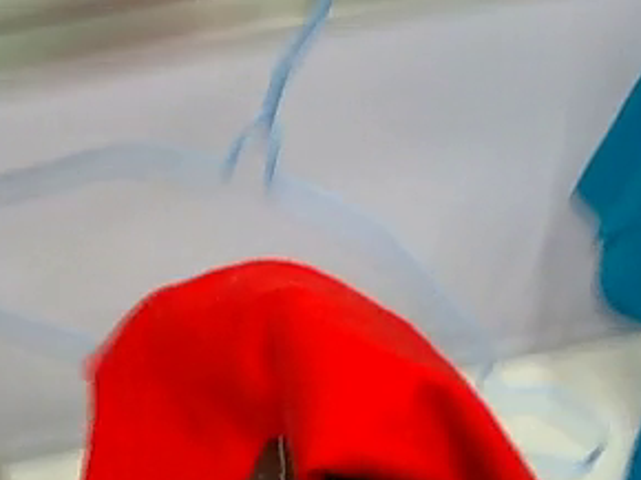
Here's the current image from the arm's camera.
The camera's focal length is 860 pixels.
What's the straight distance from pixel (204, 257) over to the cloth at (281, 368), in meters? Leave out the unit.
0.633
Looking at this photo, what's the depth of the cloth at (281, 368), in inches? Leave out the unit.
5.2
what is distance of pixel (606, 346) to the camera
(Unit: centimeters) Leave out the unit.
90.5
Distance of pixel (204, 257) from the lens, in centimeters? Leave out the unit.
75.9
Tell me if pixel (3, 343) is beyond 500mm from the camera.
yes
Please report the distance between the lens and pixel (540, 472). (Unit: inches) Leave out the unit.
29.9
